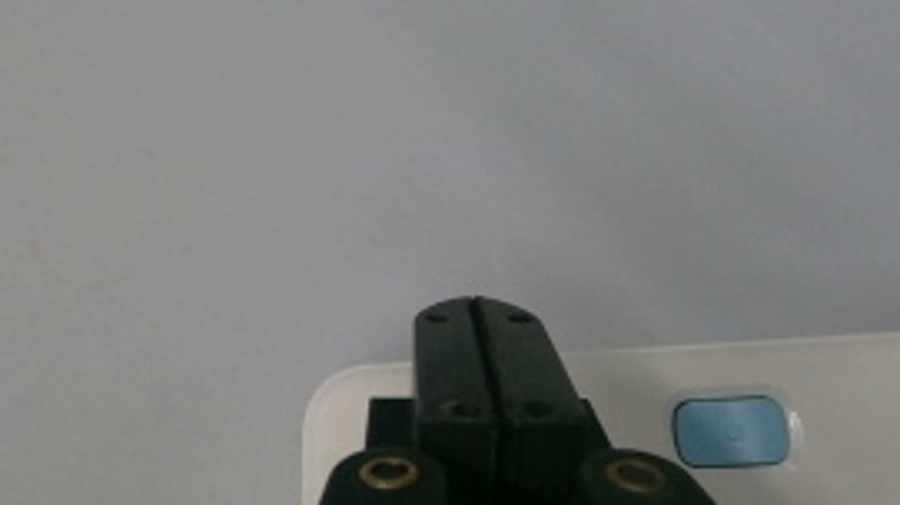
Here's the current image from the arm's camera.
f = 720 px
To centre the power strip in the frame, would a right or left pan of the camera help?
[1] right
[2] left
1
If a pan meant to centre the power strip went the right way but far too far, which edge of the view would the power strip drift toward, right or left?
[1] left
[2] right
1
